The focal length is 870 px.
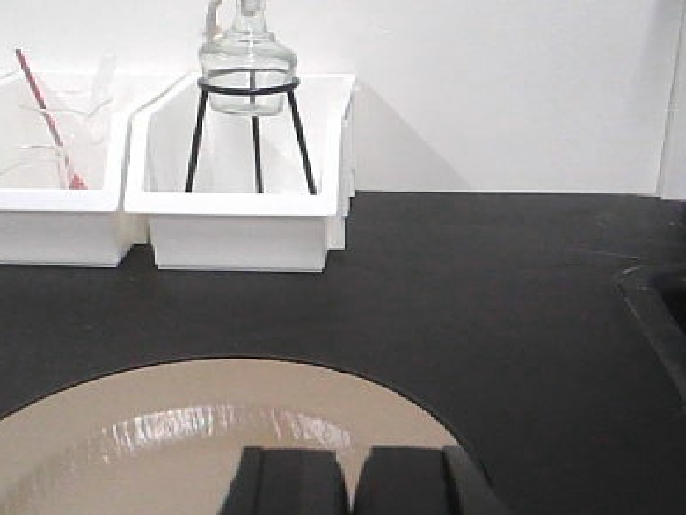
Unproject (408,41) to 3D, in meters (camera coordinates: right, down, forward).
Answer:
(0.060, -0.196, 0.799)

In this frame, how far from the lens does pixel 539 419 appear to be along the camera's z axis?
0.474 meters

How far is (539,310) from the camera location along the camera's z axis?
1.977 feet

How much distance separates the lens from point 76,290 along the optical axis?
64.2 cm

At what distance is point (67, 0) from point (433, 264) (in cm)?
41.5

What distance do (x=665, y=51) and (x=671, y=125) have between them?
6.6 centimetres

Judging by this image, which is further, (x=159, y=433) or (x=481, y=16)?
(x=481, y=16)

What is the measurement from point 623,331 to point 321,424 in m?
0.259

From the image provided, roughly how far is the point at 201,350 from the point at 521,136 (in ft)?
1.351

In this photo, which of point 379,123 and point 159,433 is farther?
point 379,123

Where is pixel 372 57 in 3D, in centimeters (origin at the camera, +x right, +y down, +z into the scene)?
(2.6, -18.3, 80.7)

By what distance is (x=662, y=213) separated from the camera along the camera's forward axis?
2.556 feet

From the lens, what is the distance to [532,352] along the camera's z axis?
54.6 cm

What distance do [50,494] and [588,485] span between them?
24.6cm

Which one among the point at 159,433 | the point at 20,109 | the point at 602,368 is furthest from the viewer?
the point at 20,109

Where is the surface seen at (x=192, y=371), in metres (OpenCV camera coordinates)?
(-0.074, 0.056, 0.428)

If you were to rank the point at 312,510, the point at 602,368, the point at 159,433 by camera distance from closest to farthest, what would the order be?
1. the point at 312,510
2. the point at 159,433
3. the point at 602,368

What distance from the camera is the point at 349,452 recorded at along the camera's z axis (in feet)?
1.276

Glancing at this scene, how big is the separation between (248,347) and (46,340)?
0.439ft

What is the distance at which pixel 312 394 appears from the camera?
41.3 centimetres

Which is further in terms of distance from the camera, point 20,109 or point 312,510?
point 20,109

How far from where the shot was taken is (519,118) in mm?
818

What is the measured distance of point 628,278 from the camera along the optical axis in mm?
648
